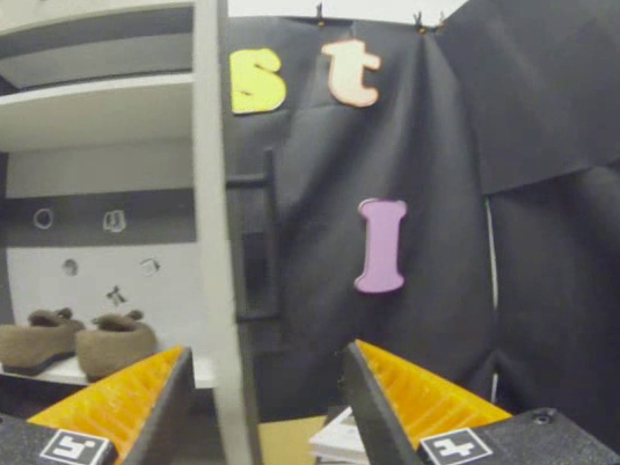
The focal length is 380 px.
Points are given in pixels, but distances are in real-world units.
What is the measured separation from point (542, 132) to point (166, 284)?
980 mm

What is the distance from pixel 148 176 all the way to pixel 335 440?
69.6cm

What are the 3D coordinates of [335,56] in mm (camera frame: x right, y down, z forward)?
(94, -616, 1036)

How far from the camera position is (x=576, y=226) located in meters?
0.746

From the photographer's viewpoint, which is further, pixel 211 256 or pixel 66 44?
pixel 66 44

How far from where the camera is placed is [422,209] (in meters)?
1.063

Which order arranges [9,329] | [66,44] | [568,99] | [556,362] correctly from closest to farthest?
[9,329] → [66,44] → [568,99] → [556,362]

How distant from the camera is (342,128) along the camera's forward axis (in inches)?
40.46

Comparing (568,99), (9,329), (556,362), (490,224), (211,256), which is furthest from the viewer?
(490,224)

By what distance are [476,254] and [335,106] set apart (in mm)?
656

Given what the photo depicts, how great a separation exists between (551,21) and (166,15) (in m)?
0.904

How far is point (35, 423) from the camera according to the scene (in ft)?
0.213

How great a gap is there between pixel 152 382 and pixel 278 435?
3.000 feet

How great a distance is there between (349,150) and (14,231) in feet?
2.950

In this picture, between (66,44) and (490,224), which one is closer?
(66,44)

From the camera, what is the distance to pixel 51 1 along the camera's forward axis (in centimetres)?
38.0

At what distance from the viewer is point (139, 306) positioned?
657 millimetres

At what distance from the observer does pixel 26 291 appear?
1.973 ft

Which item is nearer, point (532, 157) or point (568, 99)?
point (568, 99)

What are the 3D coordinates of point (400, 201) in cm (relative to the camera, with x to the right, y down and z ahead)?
(26.4, -9.9, 105.4)

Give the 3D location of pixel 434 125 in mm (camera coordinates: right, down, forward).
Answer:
(389, -359, 1052)

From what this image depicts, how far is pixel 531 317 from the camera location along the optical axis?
0.920 metres

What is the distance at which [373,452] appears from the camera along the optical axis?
0.099 m
